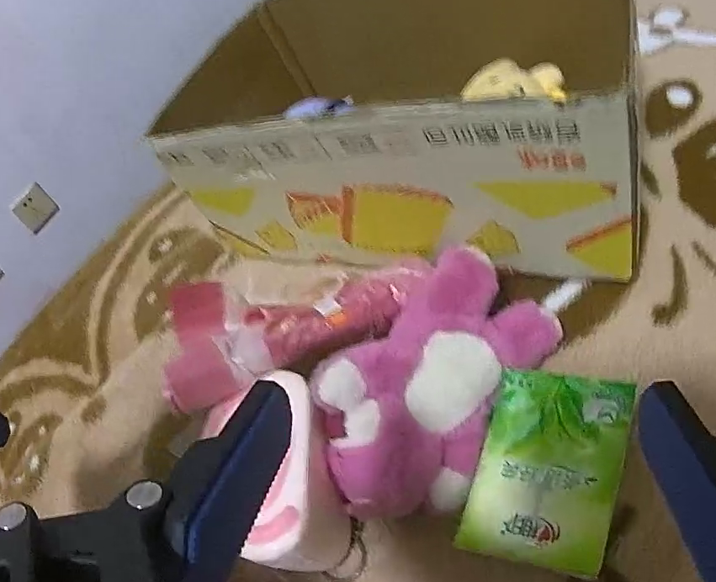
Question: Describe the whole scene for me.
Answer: A magenta and white plush toy lies on a brown and beige patterned fabric, next to a green packet, a pink item in clear wrapping and a pink-and-white soft item. Behind them is an open cardboard box with something yellow and something purplish showing inside. A pale wall with a socket is on the left, and dark gripper jaws show at the lower edges.

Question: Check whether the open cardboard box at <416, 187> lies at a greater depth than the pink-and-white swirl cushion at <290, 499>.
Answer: Yes

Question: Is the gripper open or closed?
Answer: The gripper is open, with its two jaws wide apart.

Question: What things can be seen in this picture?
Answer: Cardboard box, plush toys, pink wrapped item, pink-and-white soft item, green packet, patterned fabric, wall socket, gripper

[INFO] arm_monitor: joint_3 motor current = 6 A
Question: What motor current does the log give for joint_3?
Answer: 6 A

